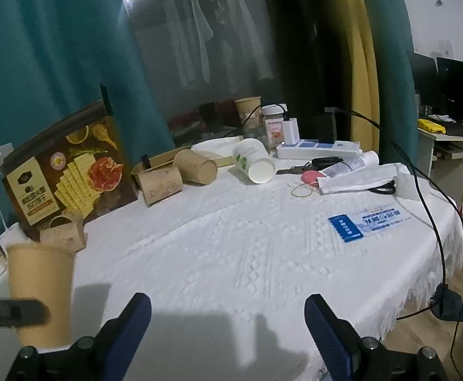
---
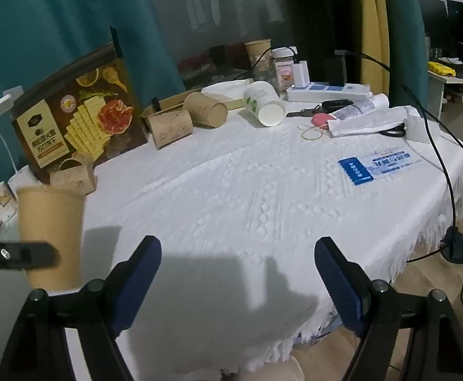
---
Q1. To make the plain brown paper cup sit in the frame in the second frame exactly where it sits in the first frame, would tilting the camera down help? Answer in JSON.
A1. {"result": "no"}

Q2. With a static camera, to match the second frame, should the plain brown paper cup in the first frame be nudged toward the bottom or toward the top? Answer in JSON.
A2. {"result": "toward the top"}

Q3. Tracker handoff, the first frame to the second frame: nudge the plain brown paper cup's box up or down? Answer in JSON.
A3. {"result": "up"}

